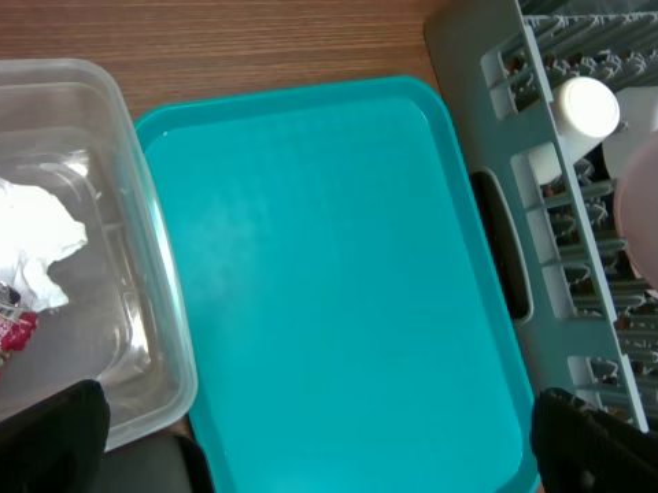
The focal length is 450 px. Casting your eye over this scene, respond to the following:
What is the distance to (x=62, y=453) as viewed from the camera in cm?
7.9

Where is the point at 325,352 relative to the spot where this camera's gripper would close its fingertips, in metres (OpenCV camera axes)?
(-0.001, 0.052, 0.264)

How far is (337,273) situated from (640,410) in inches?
10.78

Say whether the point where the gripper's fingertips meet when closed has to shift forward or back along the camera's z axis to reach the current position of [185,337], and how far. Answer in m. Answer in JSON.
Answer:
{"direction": "forward", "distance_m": 0.126}

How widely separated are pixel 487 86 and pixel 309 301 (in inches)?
10.02

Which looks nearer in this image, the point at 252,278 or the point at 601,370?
the point at 252,278

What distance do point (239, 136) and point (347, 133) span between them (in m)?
0.099

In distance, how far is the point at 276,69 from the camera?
37.8 centimetres

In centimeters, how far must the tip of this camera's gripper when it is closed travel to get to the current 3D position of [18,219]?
23.8

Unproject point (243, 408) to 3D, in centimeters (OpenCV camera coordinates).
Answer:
(-6.3, 11.9, 32.5)

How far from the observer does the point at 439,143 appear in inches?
17.10

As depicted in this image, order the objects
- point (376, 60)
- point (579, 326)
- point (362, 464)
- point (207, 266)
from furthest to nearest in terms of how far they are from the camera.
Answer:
point (376, 60)
point (579, 326)
point (362, 464)
point (207, 266)

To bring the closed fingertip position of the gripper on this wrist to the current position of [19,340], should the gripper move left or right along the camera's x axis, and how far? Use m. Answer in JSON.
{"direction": "left", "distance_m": 0.170}

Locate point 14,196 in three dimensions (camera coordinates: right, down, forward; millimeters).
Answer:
(-179, -28, 248)

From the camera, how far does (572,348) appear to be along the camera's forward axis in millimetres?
401

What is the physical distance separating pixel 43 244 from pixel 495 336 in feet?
1.265

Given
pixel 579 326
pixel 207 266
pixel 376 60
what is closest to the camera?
pixel 207 266

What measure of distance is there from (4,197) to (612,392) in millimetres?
472

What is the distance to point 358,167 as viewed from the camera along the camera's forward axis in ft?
1.301

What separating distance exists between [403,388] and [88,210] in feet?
0.935

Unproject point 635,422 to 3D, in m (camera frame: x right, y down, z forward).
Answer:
(0.253, 0.145, 0.367)

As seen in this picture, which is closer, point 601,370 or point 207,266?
point 207,266

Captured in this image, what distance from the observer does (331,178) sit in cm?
38.3

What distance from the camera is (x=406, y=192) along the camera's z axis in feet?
1.362

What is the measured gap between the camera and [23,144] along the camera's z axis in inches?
10.74

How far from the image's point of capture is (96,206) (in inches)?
11.82

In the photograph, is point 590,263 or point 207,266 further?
point 590,263
